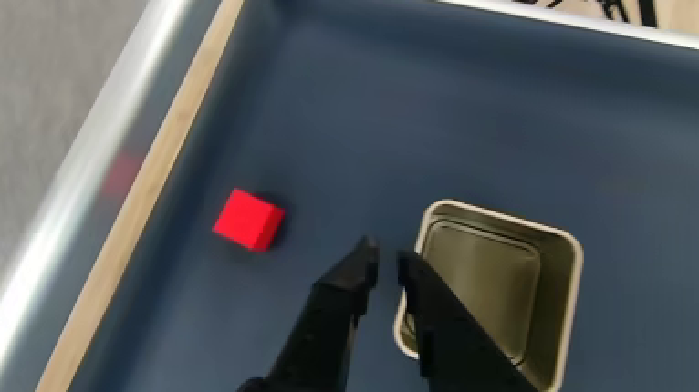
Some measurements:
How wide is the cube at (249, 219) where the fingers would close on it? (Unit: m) Something like 0.037 meters.
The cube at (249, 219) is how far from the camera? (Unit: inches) It's about 10.9 inches away.
